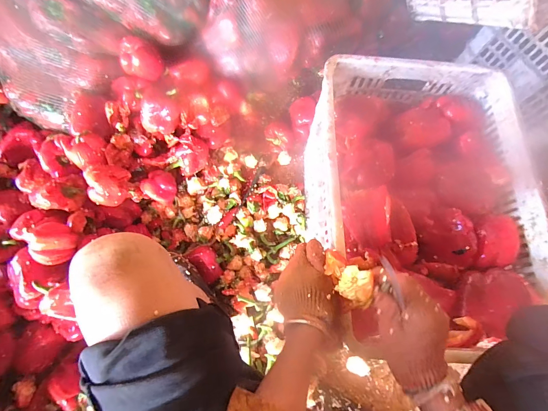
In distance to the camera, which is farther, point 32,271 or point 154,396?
point 32,271

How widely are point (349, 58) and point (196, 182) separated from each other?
43.5 centimetres

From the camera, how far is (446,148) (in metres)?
0.553

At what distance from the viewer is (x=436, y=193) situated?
1.735 ft

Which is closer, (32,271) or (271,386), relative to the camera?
(271,386)

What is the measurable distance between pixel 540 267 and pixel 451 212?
0.153m

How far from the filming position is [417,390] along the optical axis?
1.011ft

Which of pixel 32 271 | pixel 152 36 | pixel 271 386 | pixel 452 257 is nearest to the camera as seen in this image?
pixel 271 386

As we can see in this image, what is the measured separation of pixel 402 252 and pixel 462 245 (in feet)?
0.351

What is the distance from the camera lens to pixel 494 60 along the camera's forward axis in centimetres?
71.4

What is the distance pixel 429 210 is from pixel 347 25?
1.498 feet

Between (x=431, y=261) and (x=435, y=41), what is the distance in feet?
2.389

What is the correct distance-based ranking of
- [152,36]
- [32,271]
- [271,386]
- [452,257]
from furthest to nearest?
1. [152,36]
2. [32,271]
3. [452,257]
4. [271,386]

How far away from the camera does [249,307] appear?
0.621m

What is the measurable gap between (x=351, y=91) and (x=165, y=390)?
23.48 inches

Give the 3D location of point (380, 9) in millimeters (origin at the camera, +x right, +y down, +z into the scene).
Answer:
(246, -451, 674)

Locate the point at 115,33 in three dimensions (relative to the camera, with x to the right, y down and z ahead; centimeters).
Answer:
(-38.0, -41.2, 70.2)

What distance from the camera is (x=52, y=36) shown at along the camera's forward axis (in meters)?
0.683

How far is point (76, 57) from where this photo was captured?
0.714m

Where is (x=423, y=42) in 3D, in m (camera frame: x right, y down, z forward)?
(0.455, -0.496, 0.889)

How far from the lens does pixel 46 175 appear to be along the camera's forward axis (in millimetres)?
731

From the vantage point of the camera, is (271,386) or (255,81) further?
(255,81)

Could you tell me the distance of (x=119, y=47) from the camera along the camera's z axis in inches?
28.33
